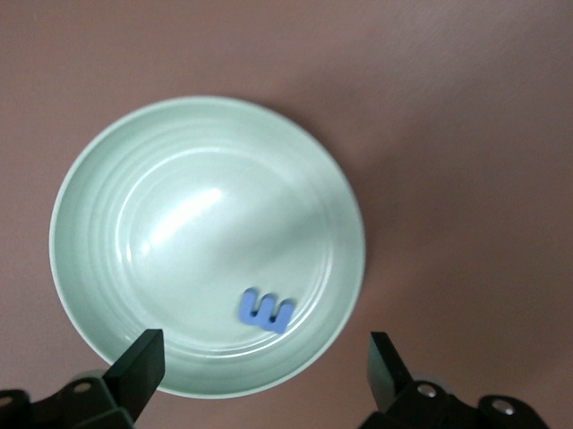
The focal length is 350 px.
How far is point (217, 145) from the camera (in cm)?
22.9
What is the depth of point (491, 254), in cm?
25.6
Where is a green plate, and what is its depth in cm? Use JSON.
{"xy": [180, 197], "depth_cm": 23.7}
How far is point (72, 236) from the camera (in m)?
0.22
